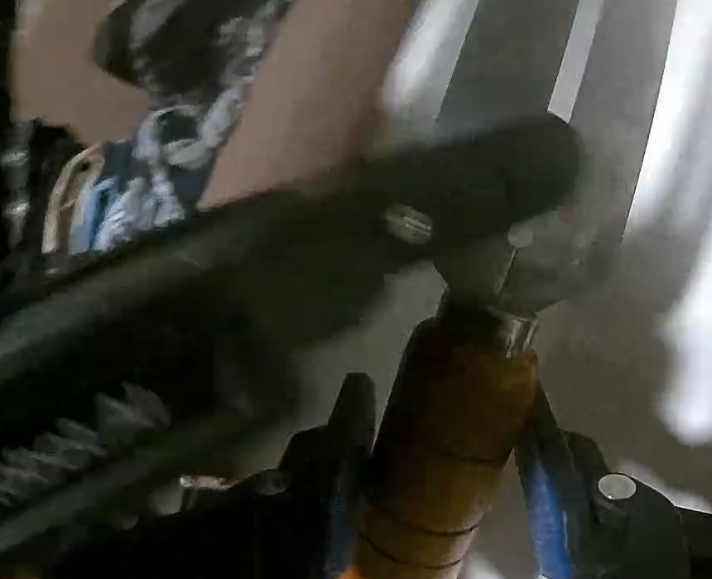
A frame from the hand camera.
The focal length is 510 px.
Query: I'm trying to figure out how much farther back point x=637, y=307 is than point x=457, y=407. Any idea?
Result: Around 5.5 centimetres.
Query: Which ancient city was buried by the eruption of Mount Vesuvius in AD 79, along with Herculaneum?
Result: The Roman city of Pompeii was buried by the eruption.
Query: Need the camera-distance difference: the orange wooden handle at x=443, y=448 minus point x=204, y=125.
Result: Around -57.9 centimetres.
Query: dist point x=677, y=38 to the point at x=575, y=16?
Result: Around 11.1 centimetres.
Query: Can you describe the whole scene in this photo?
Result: A dark gripper with blue on its jaws is at the bottom, around a tool with an orange-brown wooden handle and a metal collar. A blurry black mechanism with a spring stretches across from the left. Behind them are a grey surface with bright patches of light and a jumble of items, including something blue and white that looks braided, at the upper left.
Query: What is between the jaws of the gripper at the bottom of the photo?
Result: A tool's wooden handle
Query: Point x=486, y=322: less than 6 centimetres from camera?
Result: No.
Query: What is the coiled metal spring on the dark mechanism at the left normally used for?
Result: A spring like that normally stores energy and pulls or pushes a part back into place.
